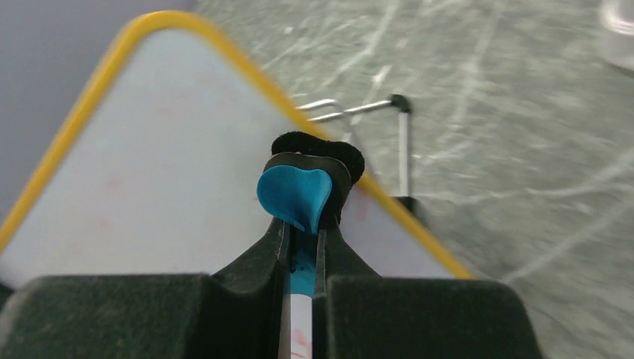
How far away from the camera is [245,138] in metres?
0.138

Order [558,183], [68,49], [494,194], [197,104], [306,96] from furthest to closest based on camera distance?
1. [68,49]
2. [306,96]
3. [494,194]
4. [558,183]
5. [197,104]

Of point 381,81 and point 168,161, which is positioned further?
point 381,81

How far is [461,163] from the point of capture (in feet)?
0.852

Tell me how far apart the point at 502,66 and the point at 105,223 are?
0.295 m

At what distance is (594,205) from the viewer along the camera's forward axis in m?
0.204

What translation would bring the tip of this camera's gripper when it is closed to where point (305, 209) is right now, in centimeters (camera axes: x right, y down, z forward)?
(-0.1, -0.7, -2.9)

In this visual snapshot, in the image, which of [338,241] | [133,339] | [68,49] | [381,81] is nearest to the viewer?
[133,339]

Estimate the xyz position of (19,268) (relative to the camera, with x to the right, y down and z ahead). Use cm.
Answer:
(-17.7, 5.3, 18.7)

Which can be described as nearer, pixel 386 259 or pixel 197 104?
pixel 197 104

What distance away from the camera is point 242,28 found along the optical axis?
507 mm

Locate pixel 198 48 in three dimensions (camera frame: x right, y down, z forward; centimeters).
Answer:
(-4.7, -4.9, 12.1)

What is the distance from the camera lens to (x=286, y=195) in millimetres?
120

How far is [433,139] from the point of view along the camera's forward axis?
0.279m

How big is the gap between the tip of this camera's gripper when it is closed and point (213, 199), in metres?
0.048

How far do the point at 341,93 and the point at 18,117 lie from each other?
24.11 inches

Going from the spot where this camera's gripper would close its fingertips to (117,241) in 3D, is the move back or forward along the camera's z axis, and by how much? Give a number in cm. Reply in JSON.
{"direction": "forward", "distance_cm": 2.2}

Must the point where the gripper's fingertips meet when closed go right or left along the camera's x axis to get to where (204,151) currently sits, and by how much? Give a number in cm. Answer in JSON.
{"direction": "left", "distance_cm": 4.6}

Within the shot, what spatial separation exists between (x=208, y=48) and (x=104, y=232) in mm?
116

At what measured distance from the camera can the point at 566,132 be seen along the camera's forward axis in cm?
22.3

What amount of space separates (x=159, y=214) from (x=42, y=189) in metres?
0.058

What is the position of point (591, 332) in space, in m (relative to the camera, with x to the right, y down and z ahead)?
(0.161, 0.092, 0.192)

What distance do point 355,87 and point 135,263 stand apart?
258mm

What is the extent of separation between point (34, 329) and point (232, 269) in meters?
0.053

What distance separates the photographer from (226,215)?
16.0 cm

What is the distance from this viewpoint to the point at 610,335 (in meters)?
0.187

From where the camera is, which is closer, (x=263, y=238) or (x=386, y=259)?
(x=263, y=238)
